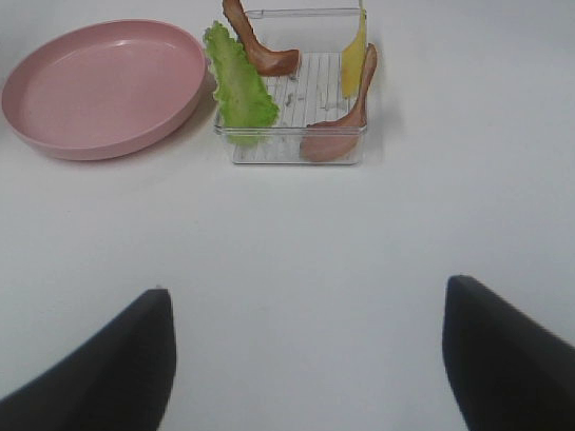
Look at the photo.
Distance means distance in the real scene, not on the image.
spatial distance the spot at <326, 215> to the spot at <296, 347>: 11.6 cm.
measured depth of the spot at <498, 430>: 9.6 cm.
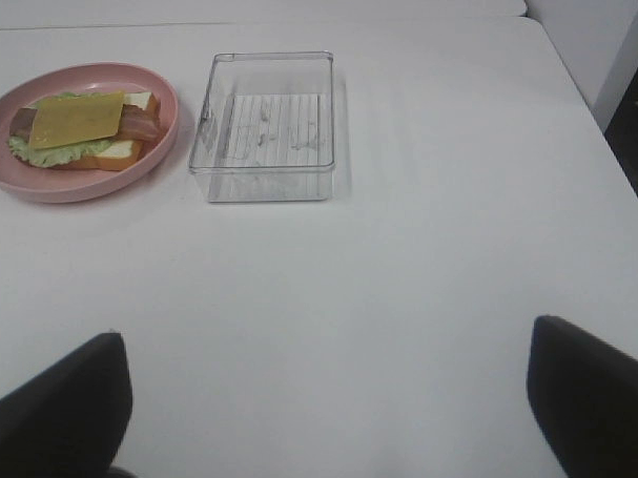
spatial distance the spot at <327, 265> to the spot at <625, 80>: 36.9 cm.
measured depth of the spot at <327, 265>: 45.1 cm.
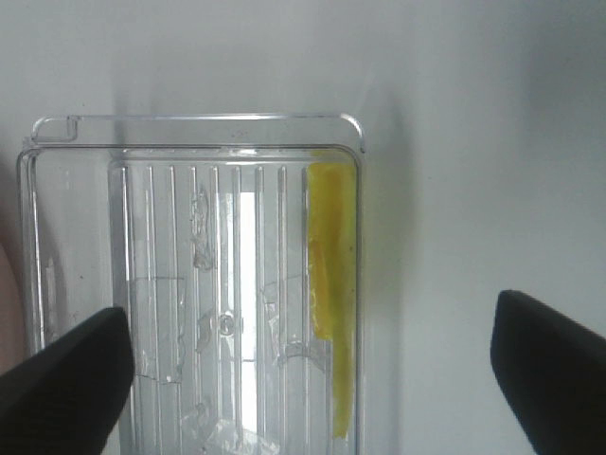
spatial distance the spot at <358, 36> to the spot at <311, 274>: 11.1 cm.
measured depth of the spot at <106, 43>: 23.0 cm.
